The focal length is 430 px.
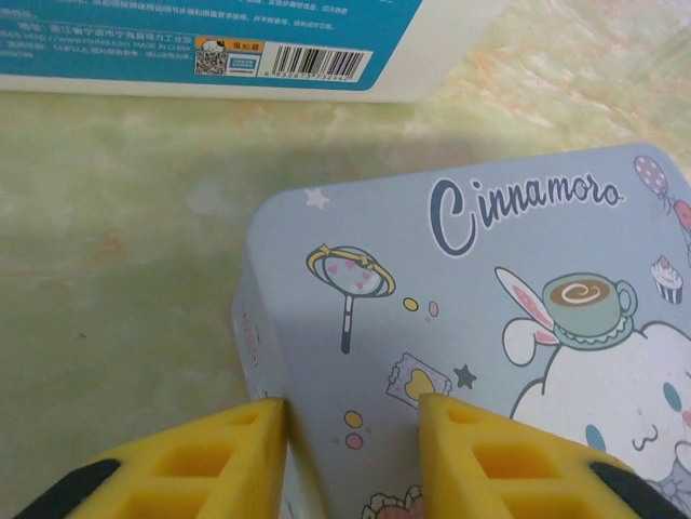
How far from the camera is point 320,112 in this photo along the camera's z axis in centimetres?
21.5

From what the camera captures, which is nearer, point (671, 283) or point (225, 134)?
point (671, 283)

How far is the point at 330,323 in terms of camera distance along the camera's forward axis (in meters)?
0.101

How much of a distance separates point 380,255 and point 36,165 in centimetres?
13.8

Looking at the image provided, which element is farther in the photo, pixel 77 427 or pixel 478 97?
pixel 478 97

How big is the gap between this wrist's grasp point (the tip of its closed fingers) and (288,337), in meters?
0.018

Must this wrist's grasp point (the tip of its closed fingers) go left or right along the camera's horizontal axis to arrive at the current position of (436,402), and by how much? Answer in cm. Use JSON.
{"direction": "right", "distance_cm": 1.7}

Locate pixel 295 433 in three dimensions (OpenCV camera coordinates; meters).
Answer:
(-0.011, 0.039, 0.094)

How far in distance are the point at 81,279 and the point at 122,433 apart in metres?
0.055

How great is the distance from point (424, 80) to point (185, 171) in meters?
0.125

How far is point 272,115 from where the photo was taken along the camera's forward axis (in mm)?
205

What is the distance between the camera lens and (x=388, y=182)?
12.4 centimetres

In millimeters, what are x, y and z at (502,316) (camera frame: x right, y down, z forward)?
(43, 16, 117)

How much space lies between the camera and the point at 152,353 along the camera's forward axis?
0.148 meters

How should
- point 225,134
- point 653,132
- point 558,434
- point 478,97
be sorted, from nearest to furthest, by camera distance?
point 558,434 < point 225,134 < point 478,97 < point 653,132

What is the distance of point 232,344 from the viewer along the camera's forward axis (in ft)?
0.520

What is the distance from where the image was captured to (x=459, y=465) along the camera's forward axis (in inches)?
2.51

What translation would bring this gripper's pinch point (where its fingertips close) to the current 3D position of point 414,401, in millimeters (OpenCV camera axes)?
(15, 3, 3)

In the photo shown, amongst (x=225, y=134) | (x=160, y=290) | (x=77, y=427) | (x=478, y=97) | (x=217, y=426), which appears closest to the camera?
(x=217, y=426)

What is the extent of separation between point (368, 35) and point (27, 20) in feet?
0.386

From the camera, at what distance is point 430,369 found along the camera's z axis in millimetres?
103

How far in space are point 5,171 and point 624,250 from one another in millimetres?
223

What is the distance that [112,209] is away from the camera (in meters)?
0.162

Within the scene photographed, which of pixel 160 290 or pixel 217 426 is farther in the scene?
pixel 160 290

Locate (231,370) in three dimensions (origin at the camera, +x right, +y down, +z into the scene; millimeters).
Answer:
(-42, 41, 155)

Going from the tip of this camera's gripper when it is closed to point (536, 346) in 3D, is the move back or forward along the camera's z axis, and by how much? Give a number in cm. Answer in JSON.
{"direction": "forward", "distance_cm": 2.1}

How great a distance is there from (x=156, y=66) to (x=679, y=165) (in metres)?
0.359
